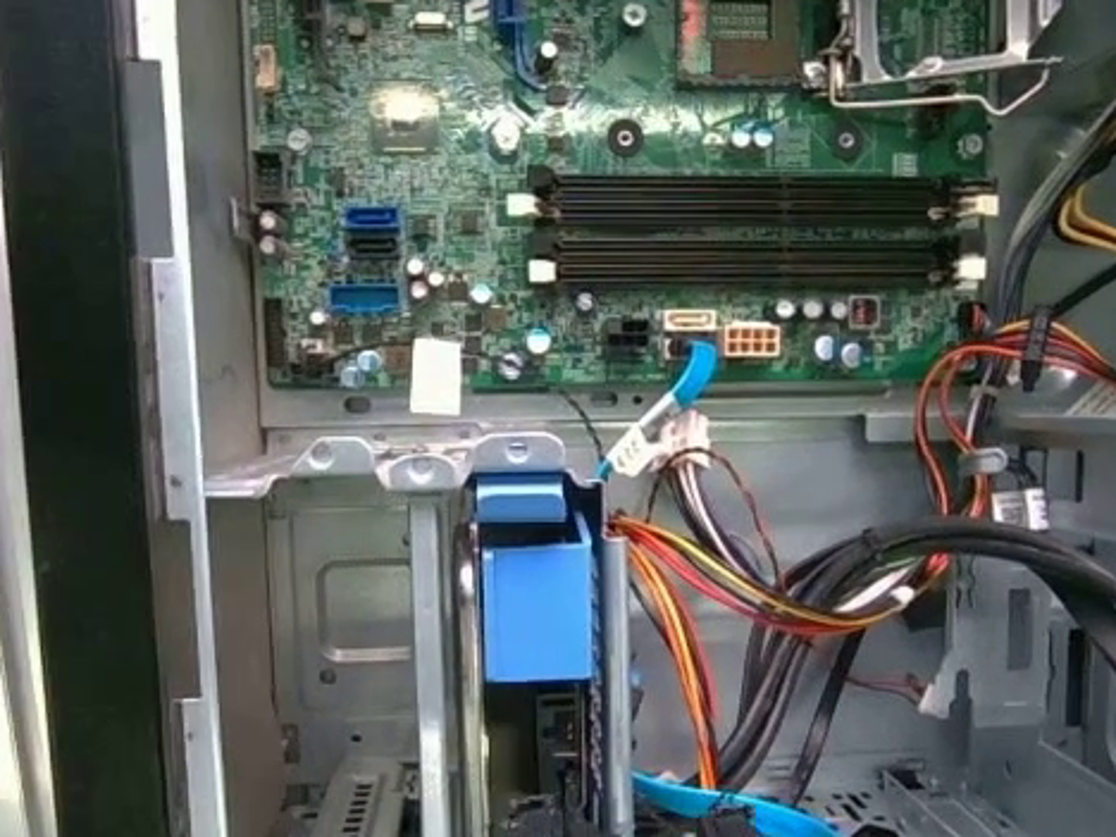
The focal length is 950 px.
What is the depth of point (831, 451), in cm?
34.7
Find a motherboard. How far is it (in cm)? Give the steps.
Location: (547, 149)
Edges: (253, 154), (983, 154)
Size in pixels = 983 - 253 = 730 px
Real size ~ 24.7 cm
Distance from the camera = focal length * real size / size in pixels = 950 * 24.7 / 730 = 32.1 cm
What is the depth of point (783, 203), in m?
0.319
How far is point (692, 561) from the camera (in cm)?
27.8
